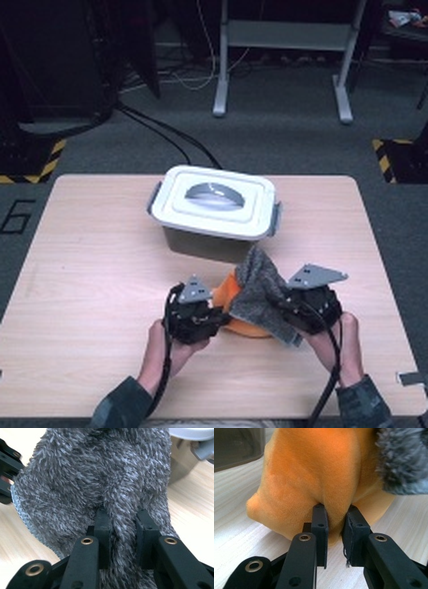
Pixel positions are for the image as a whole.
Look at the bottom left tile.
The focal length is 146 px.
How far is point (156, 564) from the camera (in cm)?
7.2
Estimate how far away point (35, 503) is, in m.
0.094
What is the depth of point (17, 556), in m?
0.197
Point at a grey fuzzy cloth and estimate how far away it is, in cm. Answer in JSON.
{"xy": [99, 477], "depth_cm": 9.5}
